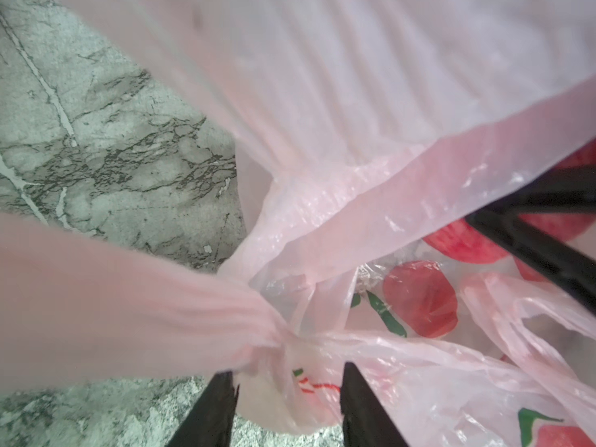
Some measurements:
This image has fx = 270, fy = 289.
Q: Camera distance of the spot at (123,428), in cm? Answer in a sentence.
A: The spot at (123,428) lies at roughly 15 centimetres from the camera.
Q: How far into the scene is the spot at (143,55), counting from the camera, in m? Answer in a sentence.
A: The spot at (143,55) lies at roughly 0.18 metres from the camera.
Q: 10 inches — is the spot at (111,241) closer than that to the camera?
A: yes
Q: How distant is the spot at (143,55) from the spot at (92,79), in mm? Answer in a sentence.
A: The vector from the spot at (92,79) to the spot at (143,55) has a length of 44 millimetres.
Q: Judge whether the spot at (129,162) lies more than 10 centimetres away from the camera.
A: yes
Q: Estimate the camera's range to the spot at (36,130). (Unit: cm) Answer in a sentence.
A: The camera sees the spot at (36,130) at a depth of 17 centimetres.
